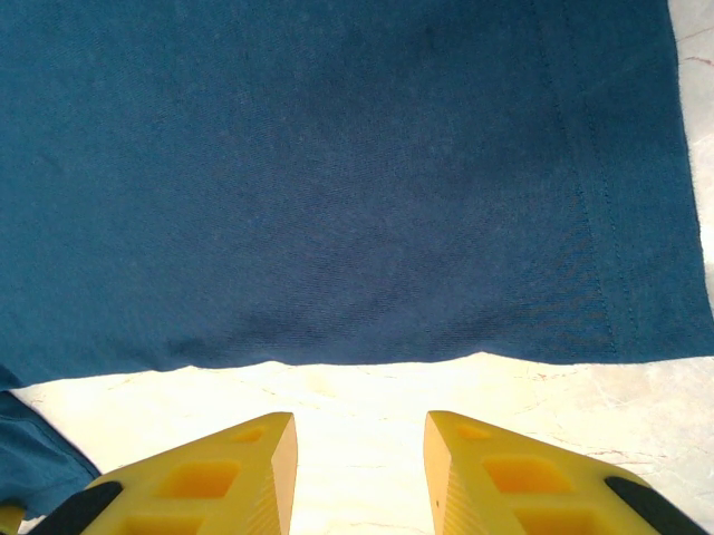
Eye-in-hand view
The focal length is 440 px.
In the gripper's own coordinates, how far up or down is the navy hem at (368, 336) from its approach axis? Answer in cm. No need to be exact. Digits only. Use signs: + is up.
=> -3
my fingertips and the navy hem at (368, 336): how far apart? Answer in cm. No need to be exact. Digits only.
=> 8
